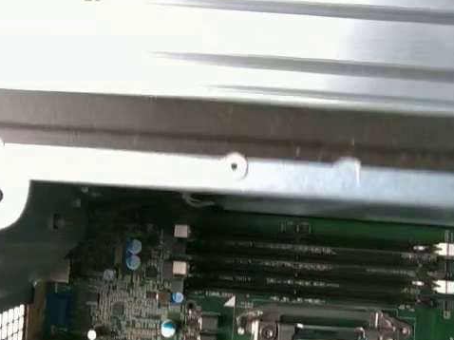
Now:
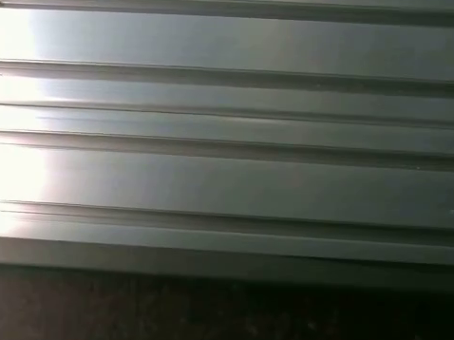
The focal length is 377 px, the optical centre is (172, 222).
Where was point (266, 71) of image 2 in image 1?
[325, 60]
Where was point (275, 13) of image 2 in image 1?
[333, 13]
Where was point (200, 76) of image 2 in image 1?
[272, 63]
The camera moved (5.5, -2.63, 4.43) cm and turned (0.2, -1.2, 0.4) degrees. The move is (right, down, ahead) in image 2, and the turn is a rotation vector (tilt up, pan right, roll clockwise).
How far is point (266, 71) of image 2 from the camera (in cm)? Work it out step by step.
In image 1: (325, 60)
Lens distortion: small
Corrected for the turn = (325, 60) rotated by (-0.2, 1.2, -0.4) degrees = (333, 59)
Shift in x = 333 - 266 = 67 px
Pixels from centre = 333 - 172 = 161 px
Depth = (focal length * move right - pixels from centre * move ahead) / shift = (377 * 5.5 - 161 * 4.43) / 67 = (2073.5 - 713.23) / 67 = 1360.27 / 67 = 20.3 cm
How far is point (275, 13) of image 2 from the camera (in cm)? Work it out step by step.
In image 1: (333, 13)
Lens distortion: small
Corrected for the turn = (333, 13) rotated by (-0.2, 1.2, -0.4) degrees = (341, 12)
Shift in x = 341 - 275 = 66 px
Pixels from centre = 341 - 172 = 169 px
Depth = (focal length * move right - pixels from centre * move ahead) / shift = (377 * 5.5 - 169 * 4.43) / 66 = (2073.5 - 748.67) / 66 = 1324.83 / 66 = 20.1 cm
